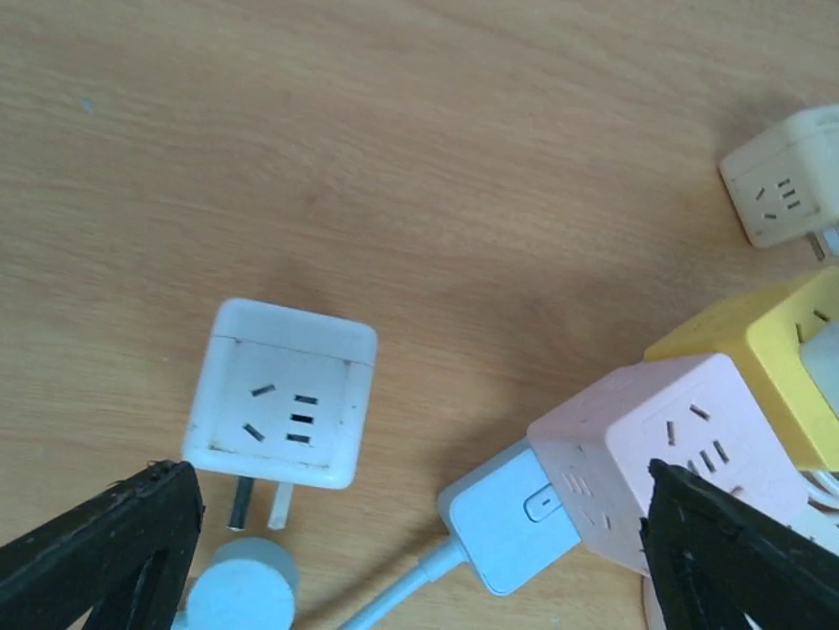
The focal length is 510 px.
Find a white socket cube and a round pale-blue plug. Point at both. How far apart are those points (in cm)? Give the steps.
White socket cube: pixel (279, 411), depth ≈ 16.9 cm
Round pale-blue plug: pixel (243, 591), depth ≈ 17.4 cm
Gap across the image ≈ 6.4 cm
Depth gap = 17.4 - 16.9 = 0.5 cm
Distance = √(gap across the image² + depth gap²) = √(6.4² + 0.5²) = 6.4 cm
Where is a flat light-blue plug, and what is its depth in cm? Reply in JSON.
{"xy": [518, 516], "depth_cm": 20.6}
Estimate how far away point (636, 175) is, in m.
0.294
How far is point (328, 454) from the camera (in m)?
0.169
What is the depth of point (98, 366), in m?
0.212
